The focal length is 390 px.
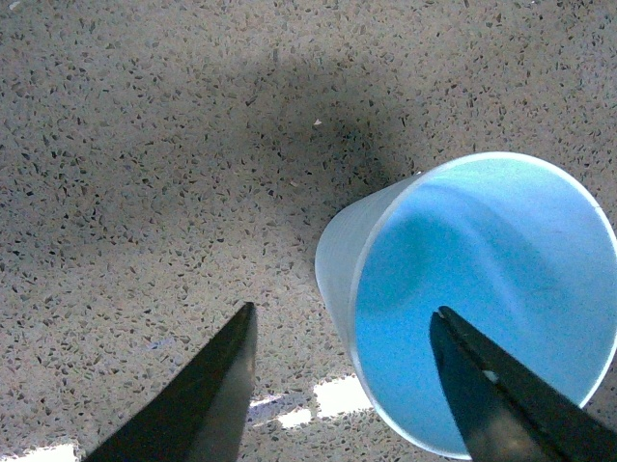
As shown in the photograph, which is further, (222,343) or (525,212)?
(525,212)

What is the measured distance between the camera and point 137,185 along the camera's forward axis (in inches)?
6.12

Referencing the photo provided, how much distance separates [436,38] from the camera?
18.0cm

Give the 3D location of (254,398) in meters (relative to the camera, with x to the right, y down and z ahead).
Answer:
(-0.023, 0.073, 0.165)

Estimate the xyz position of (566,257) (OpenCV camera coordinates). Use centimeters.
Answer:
(7.4, 0.8, 11.0)

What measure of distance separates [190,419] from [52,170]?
131mm

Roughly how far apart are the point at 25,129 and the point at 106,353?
0.304ft

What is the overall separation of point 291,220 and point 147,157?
0.06 m

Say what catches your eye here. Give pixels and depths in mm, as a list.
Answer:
- cup (482, 290): 141 mm

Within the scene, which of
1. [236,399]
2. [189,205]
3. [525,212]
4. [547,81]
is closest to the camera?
[236,399]

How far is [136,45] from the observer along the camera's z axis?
155 mm

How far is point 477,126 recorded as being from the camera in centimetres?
18.5

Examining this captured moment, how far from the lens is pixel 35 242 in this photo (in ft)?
0.48

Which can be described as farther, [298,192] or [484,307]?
[298,192]

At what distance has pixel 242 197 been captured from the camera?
0.538 ft

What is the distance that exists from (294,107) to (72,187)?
0.10 m

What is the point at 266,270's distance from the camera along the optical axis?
0.544 feet

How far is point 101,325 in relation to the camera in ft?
0.50
